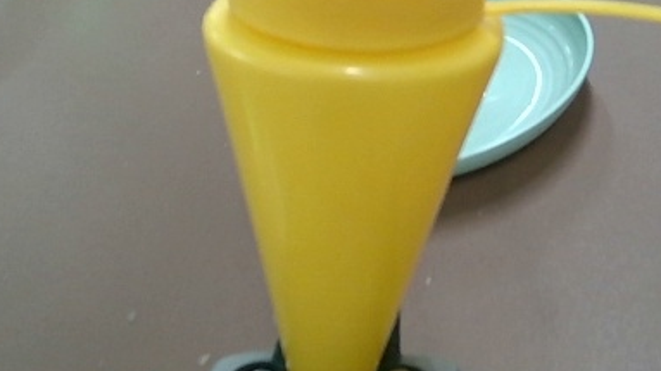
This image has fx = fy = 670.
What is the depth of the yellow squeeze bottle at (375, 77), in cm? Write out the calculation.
Real span ≈ 3.5 cm
Opposite edges: (224, 112), (499, 50)
Span in the image = √((499 - 224)² + (112 - 50)²) = 282 px
Distance = focal length · real span / span in the image = 670 · 3.5 / 282 = 8.3 cm
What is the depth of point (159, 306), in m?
0.299
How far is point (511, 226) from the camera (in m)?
0.297
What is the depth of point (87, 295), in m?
0.313
